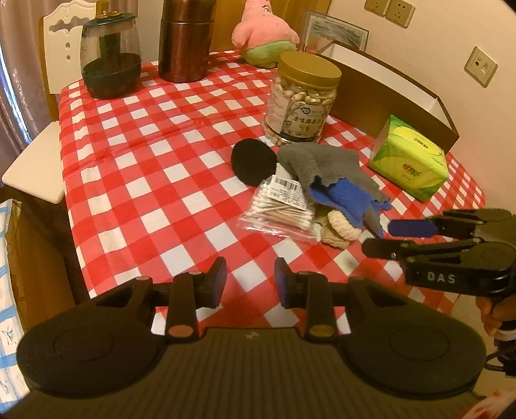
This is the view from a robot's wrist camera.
> Printing this photo line by line beginning at the top, would the brown canister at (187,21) start printing later than the plastic-wrapped pack at (280,211)?
[1] yes
[2] no
2
> If this photo were rotated a full 360 degrees, would the green tissue pack at (403,156) end up to the right or left of the brown canister?
[1] right
[2] left
1
> With x set to the brown canister's center column, would img[:, x:] contain the plastic-wrapped pack at (280,211)'s center?
[1] yes
[2] no
1
> If the green tissue pack at (403,156) were pushed straight toward the plastic-wrapped pack at (280,211), which way would it move from the camera's view, right or left?
[1] left
[2] right
1
